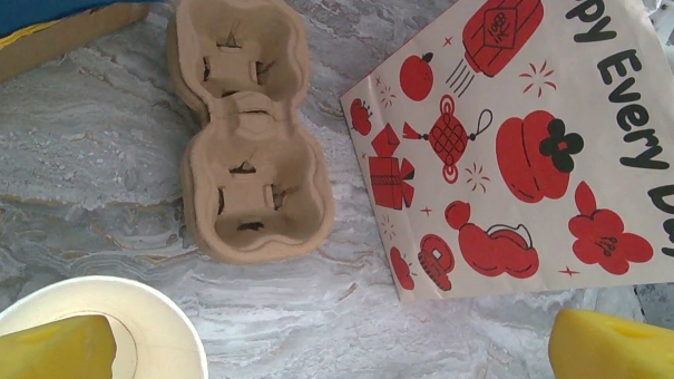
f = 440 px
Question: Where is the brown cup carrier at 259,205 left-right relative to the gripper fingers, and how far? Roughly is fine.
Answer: Left by 6 centimeters.

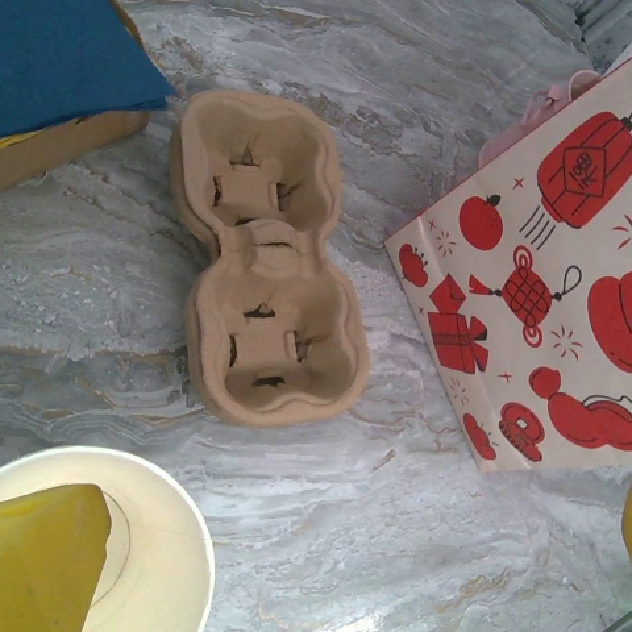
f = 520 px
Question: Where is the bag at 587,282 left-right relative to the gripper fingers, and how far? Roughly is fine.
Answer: Right by 13 centimeters.

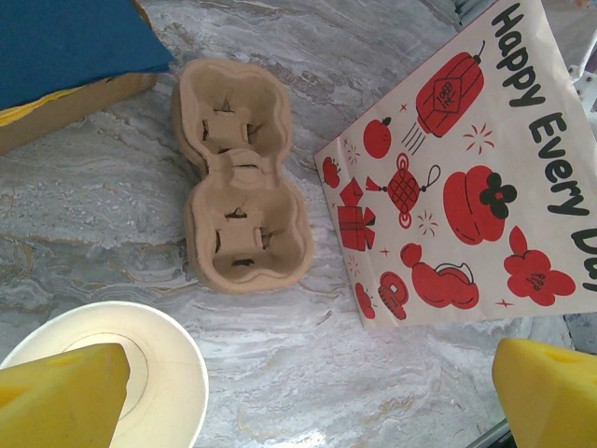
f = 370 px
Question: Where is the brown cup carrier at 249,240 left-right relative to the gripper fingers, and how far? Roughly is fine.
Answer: Left by 6 centimeters.

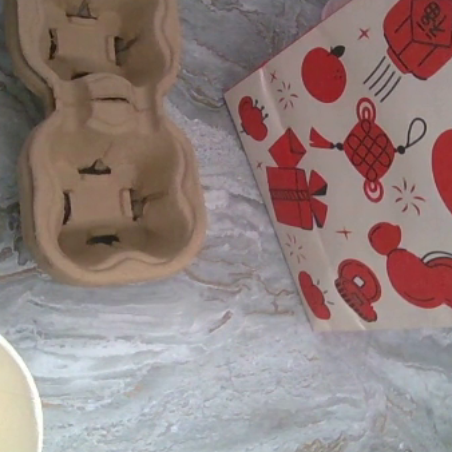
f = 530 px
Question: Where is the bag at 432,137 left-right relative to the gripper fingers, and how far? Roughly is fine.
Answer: Right by 12 centimeters.

